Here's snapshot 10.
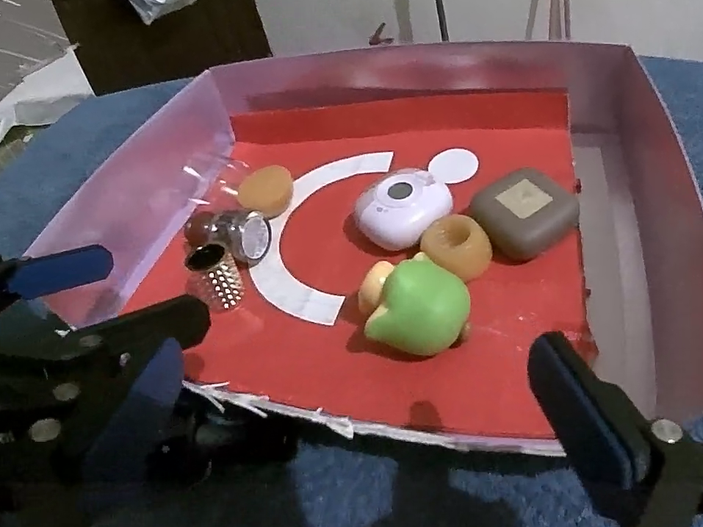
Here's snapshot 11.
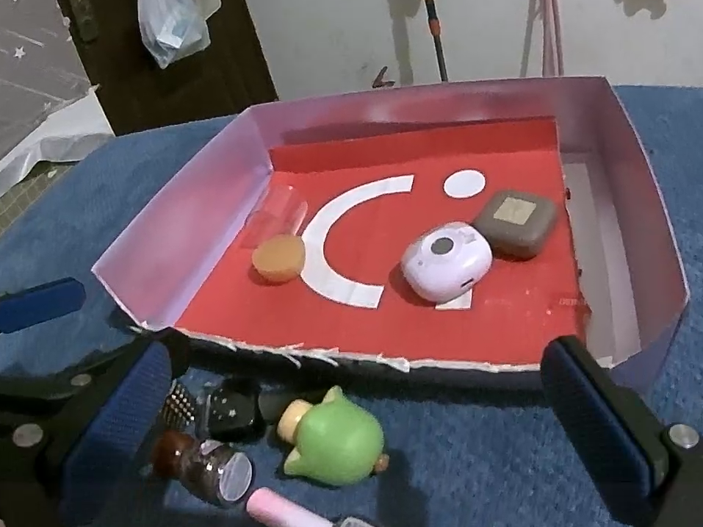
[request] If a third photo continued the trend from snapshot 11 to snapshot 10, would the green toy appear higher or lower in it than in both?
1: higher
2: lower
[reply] 1
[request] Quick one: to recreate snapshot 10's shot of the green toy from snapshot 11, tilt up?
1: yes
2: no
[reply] 2
